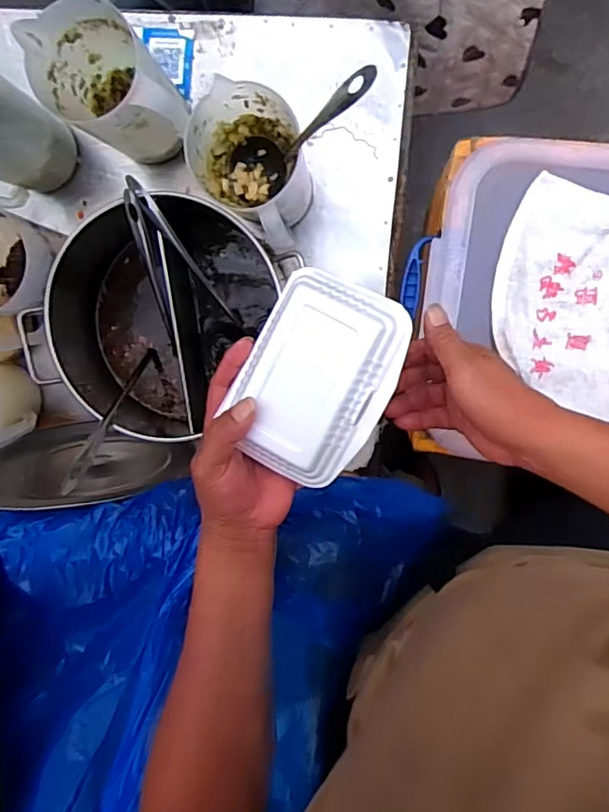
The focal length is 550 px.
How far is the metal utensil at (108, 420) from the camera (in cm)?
72.3
